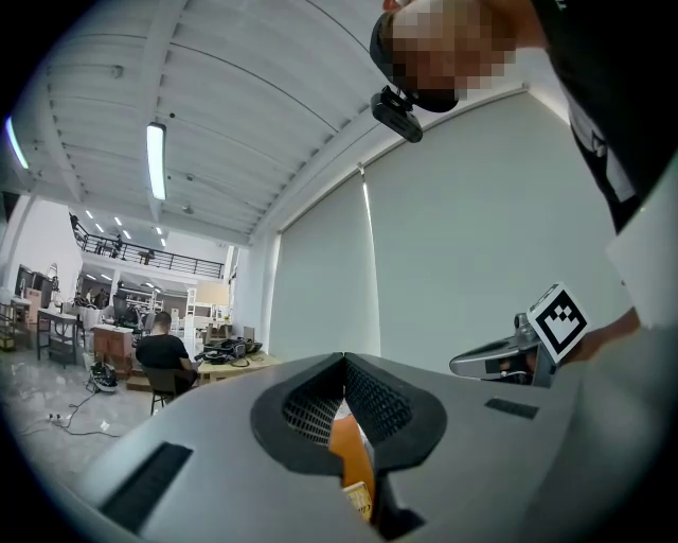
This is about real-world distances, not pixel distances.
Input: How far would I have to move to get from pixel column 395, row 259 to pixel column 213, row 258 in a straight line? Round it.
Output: 639 centimetres
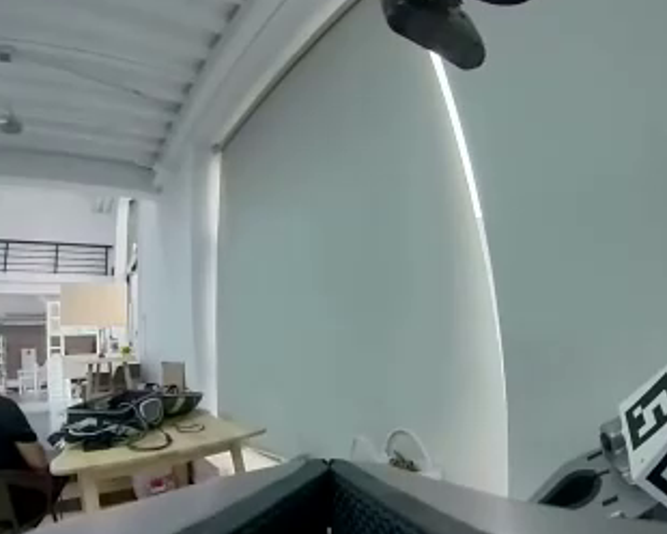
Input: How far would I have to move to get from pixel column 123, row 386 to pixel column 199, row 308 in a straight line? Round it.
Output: 183 centimetres
